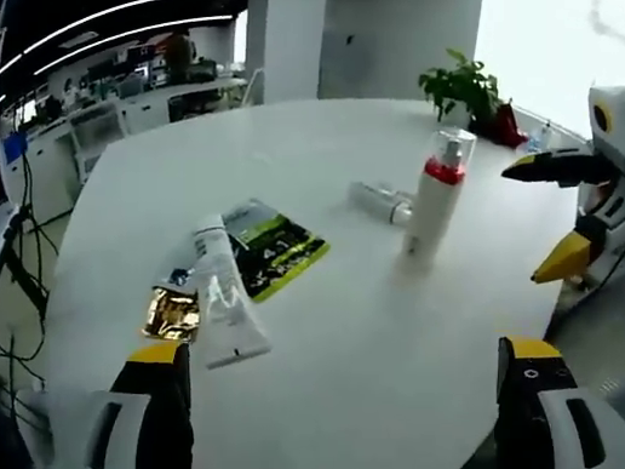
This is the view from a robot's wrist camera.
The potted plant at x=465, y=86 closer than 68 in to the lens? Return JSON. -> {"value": true}
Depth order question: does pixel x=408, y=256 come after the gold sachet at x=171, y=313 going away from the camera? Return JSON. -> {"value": true}
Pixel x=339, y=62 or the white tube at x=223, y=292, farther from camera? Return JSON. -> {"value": "pixel x=339, y=62"}
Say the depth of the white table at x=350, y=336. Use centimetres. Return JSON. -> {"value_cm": 22.6}
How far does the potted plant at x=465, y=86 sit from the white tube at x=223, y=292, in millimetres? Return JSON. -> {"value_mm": 1082}
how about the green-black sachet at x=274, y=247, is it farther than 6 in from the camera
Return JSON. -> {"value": true}
